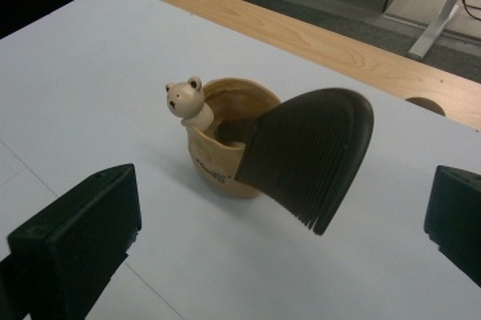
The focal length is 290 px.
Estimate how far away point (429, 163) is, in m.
0.28
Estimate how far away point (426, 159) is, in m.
0.28
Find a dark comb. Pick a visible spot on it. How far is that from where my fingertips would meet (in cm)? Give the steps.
Where the fingertips would meet: at (277, 176), depth: about 11.2 cm
Dark comb: at (307, 140), depth: about 11.3 cm
Forward = object depth - fingertip depth = 11.3 - 11.2 = 0.1 cm
Right of the fingertips: about 1.2 cm
Down from the fingertips: about -1.4 cm
Straight-line distance = sqrt(forward^2 + right^2 + down^2) = sqrt(0.1^2 + 1.2^2 + (-1.4)^2) = 1.8 cm
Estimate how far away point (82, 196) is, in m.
0.07
